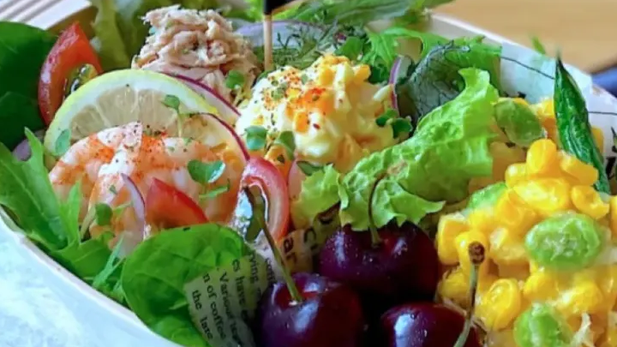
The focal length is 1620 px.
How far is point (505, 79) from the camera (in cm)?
42.8
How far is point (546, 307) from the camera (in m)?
0.354
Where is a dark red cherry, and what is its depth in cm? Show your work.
Location: (383, 262)
Endpoints: (320, 253), (439, 270)
Apparent size = √((439 - 320)² + (270 - 253)²) = 120 px
Real size ≈ 2.7 cm
Depth = focal length × real size / apparent size = 1620 × 2.7 / 120 = 36.5 cm
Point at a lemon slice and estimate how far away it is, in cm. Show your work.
Location: (124, 104)
Endpoints: (52, 120), (205, 99)
Apparent size = √((205 - 52)² + (120 - 99)²) = 154 px
Real size ≈ 3.9 cm
Depth = focal length × real size / apparent size = 1620 × 3.9 / 154 = 41.0 cm
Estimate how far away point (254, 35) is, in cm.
44.7
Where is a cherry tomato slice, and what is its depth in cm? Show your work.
Location: (62, 68)
Endpoints: (40, 114), (82, 29)
Apparent size = √((82 - 40)² + (114 - 29)²) = 95 px
Real size ≈ 2.5 cm
Depth = focal length × real size / apparent size = 1620 × 2.5 / 95 = 42.6 cm
